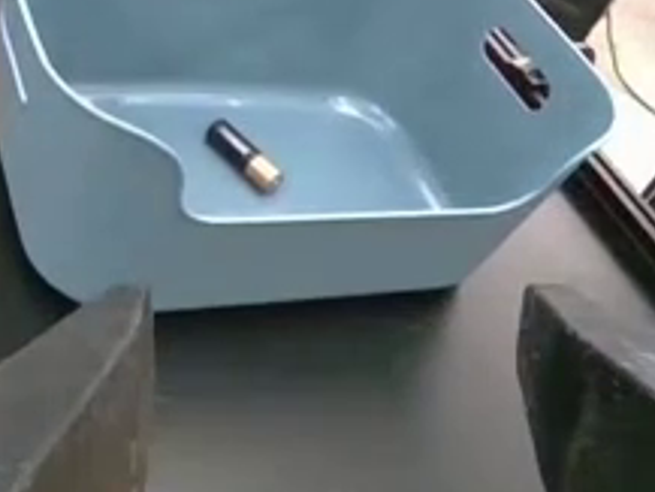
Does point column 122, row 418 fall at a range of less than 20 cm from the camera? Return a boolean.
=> true
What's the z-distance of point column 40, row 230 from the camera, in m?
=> 0.396 m
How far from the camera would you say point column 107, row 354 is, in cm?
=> 8.6 cm
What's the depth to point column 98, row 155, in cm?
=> 34.5 cm
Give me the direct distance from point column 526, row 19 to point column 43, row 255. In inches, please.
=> 10.9 in
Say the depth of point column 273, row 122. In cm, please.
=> 55.8 cm
